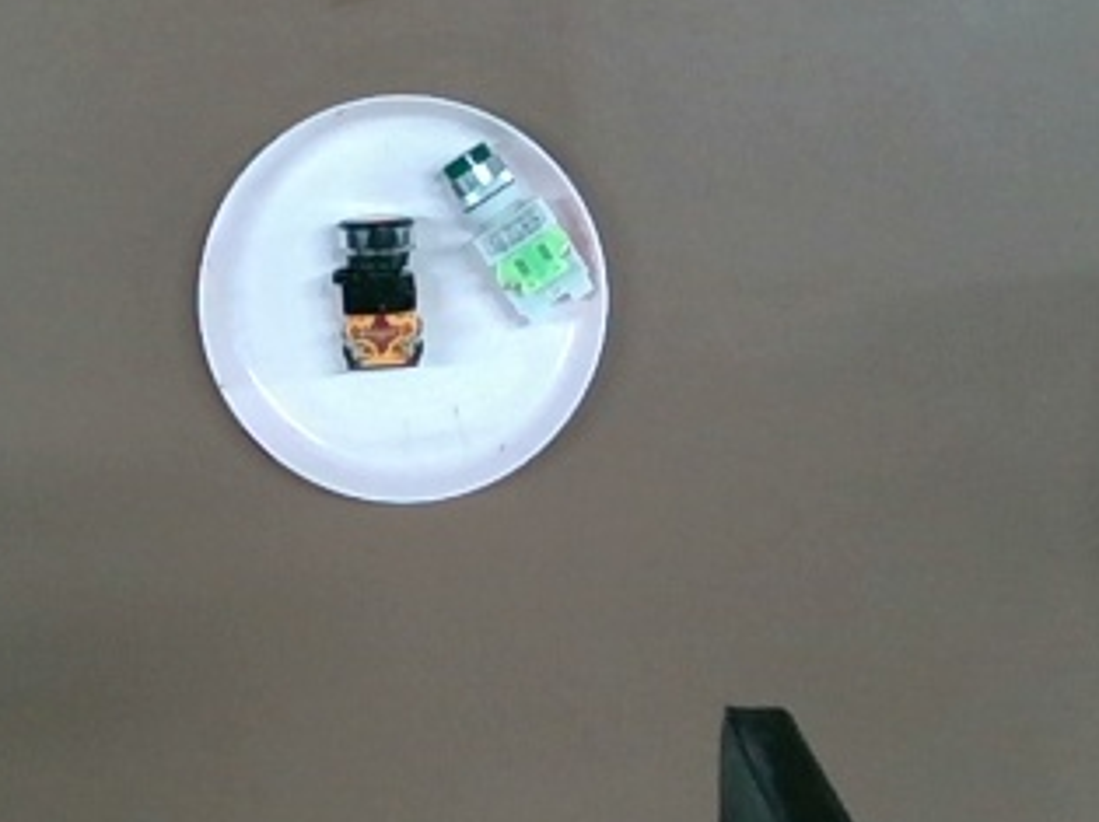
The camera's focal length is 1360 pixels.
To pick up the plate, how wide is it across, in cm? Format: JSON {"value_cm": 18.7}
